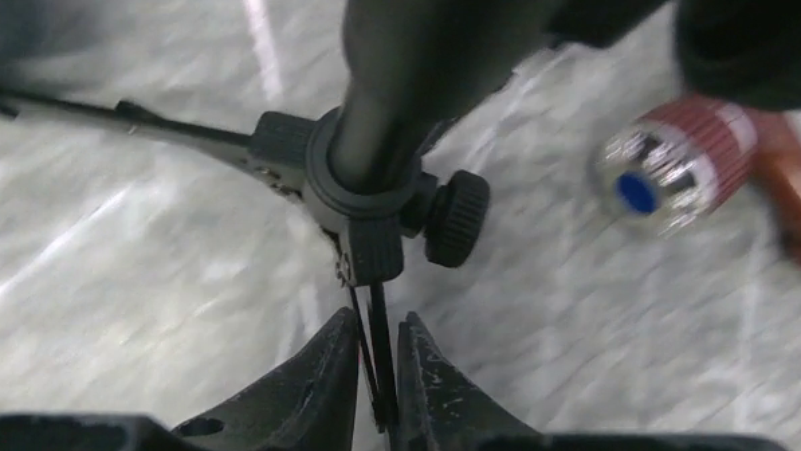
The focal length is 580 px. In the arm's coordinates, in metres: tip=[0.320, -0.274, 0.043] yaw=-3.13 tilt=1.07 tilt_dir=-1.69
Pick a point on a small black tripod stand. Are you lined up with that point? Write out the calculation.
Small black tripod stand: at (364, 183)
Where the gripper would land if lowered vertically: (378, 321)
Offset right in the image: about -0.012 m
Offset up in the image: about 0.022 m
Image right, in the arm's axes = (cos(yaw), sin(yaw)) = (cos(-3.13), sin(-3.13)) = (-1.000, -0.012)
Image up, in the arm's axes = (-sin(yaw), cos(yaw)) = (0.012, -1.000)
Move = offset right * image right + offset up * image up = -0.012 * (-1.000, -0.012) + 0.022 * (0.012, -1.000) = (0.012, -0.022) m
Goal = tip + move = (0.320, -0.274) + (0.012, -0.022) = (0.332, -0.296) m
Distance to move = sqrt(0.012^2 + (-0.022)^2) = 0.025 m
Lined up (within 0.02 m)? 0.025 >= 0.02, so no
